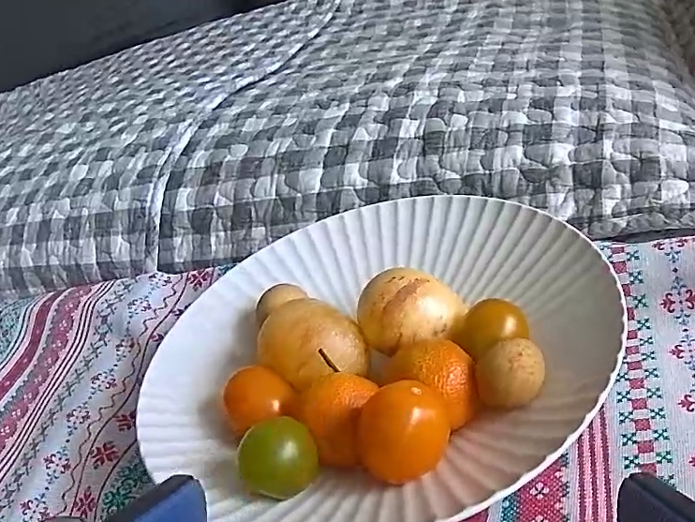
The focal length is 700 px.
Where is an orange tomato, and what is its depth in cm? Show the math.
Pixel: (404, 421)
Opposite edges: (379, 478), (425, 386)
Size in the image = √((425 − 379)² + (478 − 386)²) = 103 px
Physical size ≈ 3.7 cm
Distance from the camera = focal length × physical size / size in the image = 700 × 3.7 / 103 = 25.1 cm
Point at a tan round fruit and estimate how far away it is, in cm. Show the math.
Pixel: (512, 370)
Opposite edges: (510, 338), (510, 408)
Size in the image = 408 − 338 = 70 px
Physical size ≈ 2.5 cm
Distance from the camera = focal length × physical size / size in the image = 700 × 2.5 / 70 = 25.0 cm
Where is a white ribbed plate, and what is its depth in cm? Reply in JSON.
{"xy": [487, 247], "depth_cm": 33.5}
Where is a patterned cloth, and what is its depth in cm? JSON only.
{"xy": [622, 104], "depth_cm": 37.9}
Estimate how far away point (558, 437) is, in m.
0.224
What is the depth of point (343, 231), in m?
0.367
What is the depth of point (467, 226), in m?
0.345
